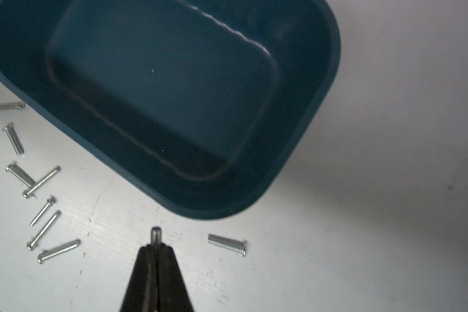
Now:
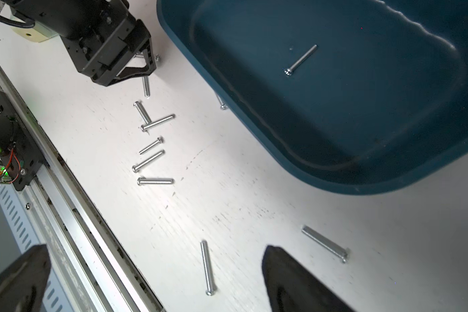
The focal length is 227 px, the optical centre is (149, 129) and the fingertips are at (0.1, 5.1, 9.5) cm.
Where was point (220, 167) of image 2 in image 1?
[123, 207]
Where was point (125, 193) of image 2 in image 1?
[29, 277]
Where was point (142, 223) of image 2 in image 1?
[58, 302]
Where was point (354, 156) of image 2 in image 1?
[228, 158]
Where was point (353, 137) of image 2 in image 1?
[222, 142]
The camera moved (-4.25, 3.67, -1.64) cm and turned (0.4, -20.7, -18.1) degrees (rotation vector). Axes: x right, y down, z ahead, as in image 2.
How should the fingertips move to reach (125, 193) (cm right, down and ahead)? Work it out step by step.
In image 1: (29, 277)
Lens distortion: small
With the camera's turn undone = (29, 277) rotated by (-0.4, 20.7, 18.1) degrees = (86, 232)
Shift in x = 86 - 125 = -39 px
Pixels from centre = 86 - 149 = -63 px
Depth = (focal length * move right - pixels from centre * move ahead) / shift = (227 * (-4.25) - (-63) * (-1.64)) / (-39) = (-964.75 - 103.32) / (-39) = -1068.07 / (-39) = 27.4 cm
Right of the camera ~ -2.9 cm
Down from the camera ~ 7.2 cm
From the fingertips = (right, down, depth) - fingertips = (-2.9, 7.2, 27.4) - (0.1, 5.1, 9.5) = (-3.0, 2.1, 17.9) cm
Would the fingertips close on that exact spot? no
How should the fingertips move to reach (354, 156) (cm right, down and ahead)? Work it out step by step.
In image 1: (228, 158)
Lens distortion: small
With the camera's turn undone = (228, 158) rotated by (-0.4, 20.7, 18.1) degrees = (319, 209)
Shift in y = 209 - 156 = 53 px
Pixels from centre = 209 - 129 = 80 px
Depth = (focal length * move down - pixels from centre * move ahead) / shift = (227 * 3.67 - 80 * (-1.64)) / 53 = (833.09 - (-131.2)) / 53 = 964.29 / 53 = 18.2 cm
Right of the camera ~ 16.5 cm
Down from the camera ~ 2.0 cm
From the fingertips = (right, down, depth) - fingertips = (16.5, 2.0, 18.2) - (0.1, 5.1, 9.5) = (16.4, -3.1, 8.7) cm
Would the fingertips close on that exact spot? no
